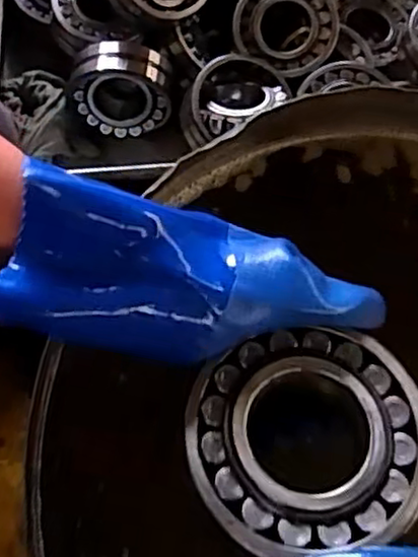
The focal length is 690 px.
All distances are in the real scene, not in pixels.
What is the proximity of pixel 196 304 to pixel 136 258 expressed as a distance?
0.118ft

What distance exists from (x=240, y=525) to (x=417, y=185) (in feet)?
1.179

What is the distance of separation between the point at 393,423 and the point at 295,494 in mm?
57

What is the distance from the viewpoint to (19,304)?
0.312 m

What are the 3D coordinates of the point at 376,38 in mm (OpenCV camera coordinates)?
(194, -276, 767)

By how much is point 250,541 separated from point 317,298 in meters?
0.109

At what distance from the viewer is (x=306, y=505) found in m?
0.325

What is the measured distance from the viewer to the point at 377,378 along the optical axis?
34.9cm

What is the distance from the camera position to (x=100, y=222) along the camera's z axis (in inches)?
12.44

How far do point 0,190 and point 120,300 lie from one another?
7.7 centimetres

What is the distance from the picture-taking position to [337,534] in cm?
32.2

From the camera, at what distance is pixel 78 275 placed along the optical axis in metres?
0.318

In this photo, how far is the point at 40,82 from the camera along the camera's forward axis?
2.189 ft

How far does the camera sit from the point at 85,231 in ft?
1.035

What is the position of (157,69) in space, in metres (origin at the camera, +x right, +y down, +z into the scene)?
(-0.050, -0.206, 0.656)

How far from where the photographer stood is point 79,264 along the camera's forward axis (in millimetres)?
318

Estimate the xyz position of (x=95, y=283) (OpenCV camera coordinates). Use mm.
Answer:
(-52, 2, 319)
